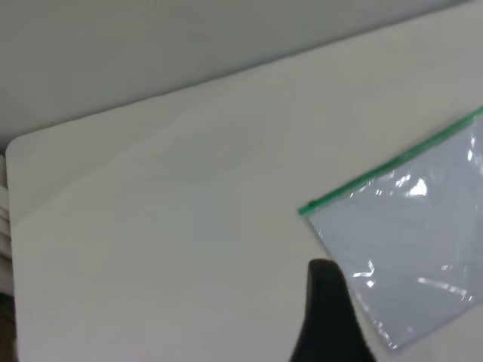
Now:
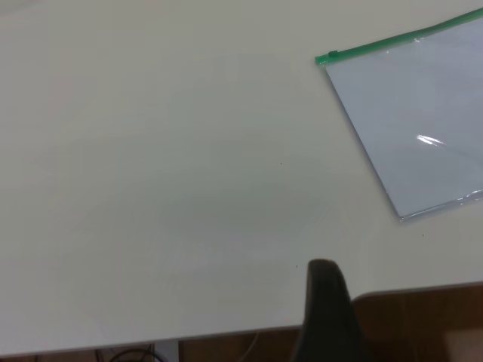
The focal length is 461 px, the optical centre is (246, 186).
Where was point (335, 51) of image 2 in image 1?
[313, 201]
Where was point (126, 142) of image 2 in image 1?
[161, 321]
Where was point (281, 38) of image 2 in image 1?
[266, 196]
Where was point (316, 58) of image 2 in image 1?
[299, 210]
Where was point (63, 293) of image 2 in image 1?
out of view
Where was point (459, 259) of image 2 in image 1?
out of view
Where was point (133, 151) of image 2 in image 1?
[169, 329]
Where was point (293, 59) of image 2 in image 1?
[281, 214]
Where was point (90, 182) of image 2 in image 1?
out of view
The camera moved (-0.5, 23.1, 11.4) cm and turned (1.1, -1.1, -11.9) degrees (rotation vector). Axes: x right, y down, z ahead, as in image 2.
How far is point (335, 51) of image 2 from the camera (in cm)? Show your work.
In image 1: (313, 201)
Lens distortion: small
Without the rotation = (313, 201) rotated by (-1.1, 1.1, 11.9) degrees = (317, 224)
Parallax in y = 224 - 51 = 173 px
Pixels from centre = 224 - 186 = 38 px
Depth = (focal length × move down - pixels from centre × move ahead) / parallax = (461 × 23.1 - 38 × 11.4) / 173 = (10649.1 - 433.2) / 173 = 10215.9 / 173 = 59.1 cm
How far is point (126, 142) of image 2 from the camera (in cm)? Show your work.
In image 1: (161, 321)
Lens distortion: small
Without the rotation = (161, 321) rotated by (-1.1, 1.1, 11.9) degrees = (143, 310)
Parallax in y = 310 - 142 = 168 px
Pixels from centre = 310 - 186 = 124 px
Depth = (focal length × move down - pixels from centre × move ahead) / parallax = (461 × 23.1 - 124 × 11.4) / 168 = (10649.1 - 1413.6) / 168 = 9235.5 / 168 = 55.0 cm
